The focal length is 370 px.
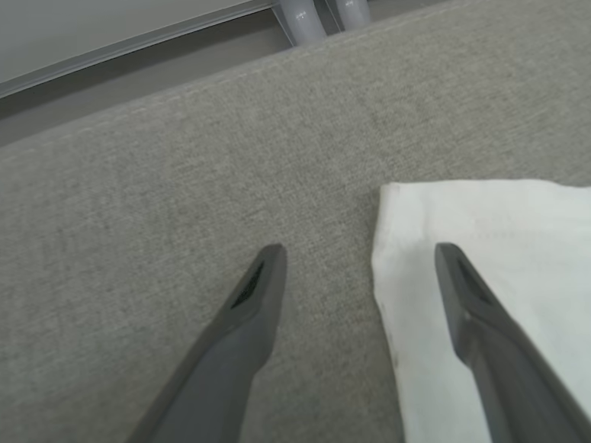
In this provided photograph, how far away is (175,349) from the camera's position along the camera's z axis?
0.099 m

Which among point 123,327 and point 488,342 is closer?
point 488,342

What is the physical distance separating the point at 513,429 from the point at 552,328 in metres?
0.053

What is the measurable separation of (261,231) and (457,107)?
7.7 cm

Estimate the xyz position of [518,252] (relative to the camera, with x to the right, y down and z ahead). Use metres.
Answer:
(0.066, 0.009, 0.101)

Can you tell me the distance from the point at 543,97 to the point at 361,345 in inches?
4.21

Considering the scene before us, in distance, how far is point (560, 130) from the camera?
11.5 cm

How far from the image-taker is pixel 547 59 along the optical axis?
12.5 centimetres

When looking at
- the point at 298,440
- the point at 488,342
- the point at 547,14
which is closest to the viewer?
the point at 488,342

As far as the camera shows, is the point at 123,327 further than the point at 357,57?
No

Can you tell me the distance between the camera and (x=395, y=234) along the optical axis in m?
0.106

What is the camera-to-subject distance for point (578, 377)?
0.289 feet

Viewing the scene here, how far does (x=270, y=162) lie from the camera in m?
0.115

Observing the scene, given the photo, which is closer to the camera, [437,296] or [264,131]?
[437,296]

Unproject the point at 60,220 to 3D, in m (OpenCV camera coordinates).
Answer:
(-0.063, 0.000, 0.115)

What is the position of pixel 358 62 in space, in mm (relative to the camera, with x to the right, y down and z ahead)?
(22, -55, 128)

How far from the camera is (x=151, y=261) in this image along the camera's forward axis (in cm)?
10.7

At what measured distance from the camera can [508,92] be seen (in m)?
0.121

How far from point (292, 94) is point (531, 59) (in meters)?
0.090

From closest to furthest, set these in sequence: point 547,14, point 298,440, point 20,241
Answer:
point 298,440 < point 20,241 < point 547,14

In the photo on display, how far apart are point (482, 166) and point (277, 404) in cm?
9.1

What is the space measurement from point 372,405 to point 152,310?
0.199 ft

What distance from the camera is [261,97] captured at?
0.412 ft
